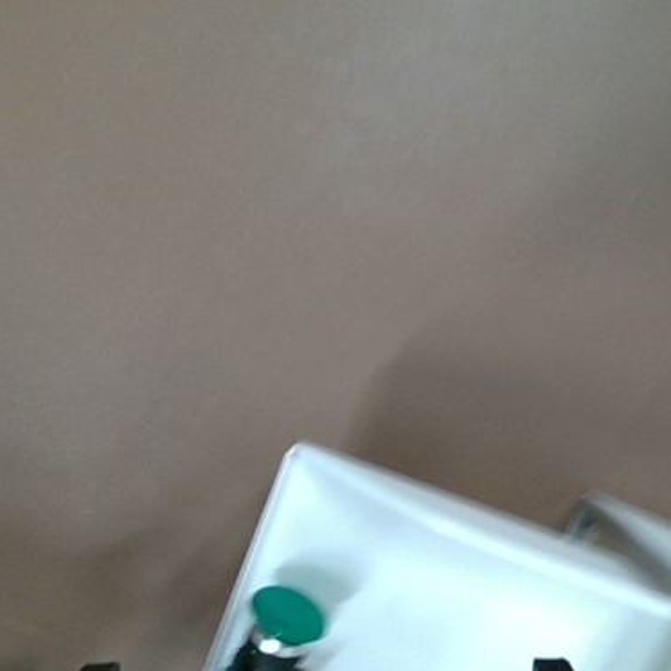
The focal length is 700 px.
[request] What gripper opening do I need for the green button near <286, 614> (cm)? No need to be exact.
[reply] 3cm
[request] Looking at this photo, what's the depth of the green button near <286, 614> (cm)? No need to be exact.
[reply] 34cm
